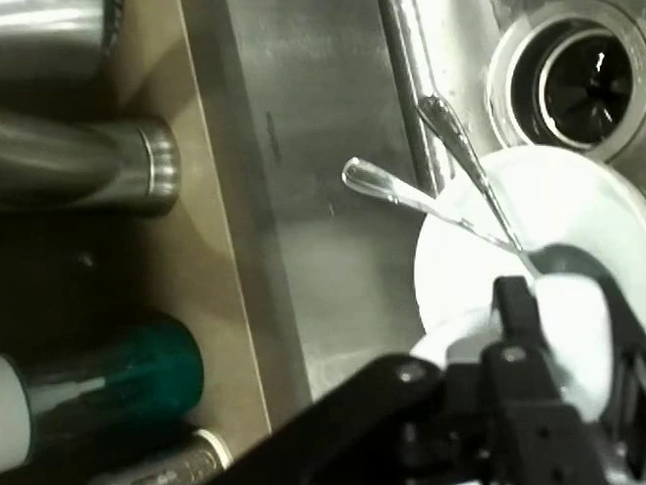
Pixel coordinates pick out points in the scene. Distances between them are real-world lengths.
Prompt: Please estimate how far the spot at pixel (56, 139) lies from the spot at pixel (162, 464).
Response: Close to 0.181 meters.

Prompt: How far is the spot at pixel (473, 414) located from the spot at pixel (96, 35)?
Response: My estimate is 0.136 meters.

Prompt: What depth does the camera see the spot at pixel (56, 139) at?
Response: Depth: 0.401 meters.

Prompt: Checking: how far is the spot at pixel (327, 245) from the spot at pixel (232, 314)?
Response: I get 0.075 meters.

Prompt: Can you tell me which is farther away, the spot at pixel (473, 414) or the spot at pixel (162, 464)?
Response: The spot at pixel (162, 464) sits farther back.

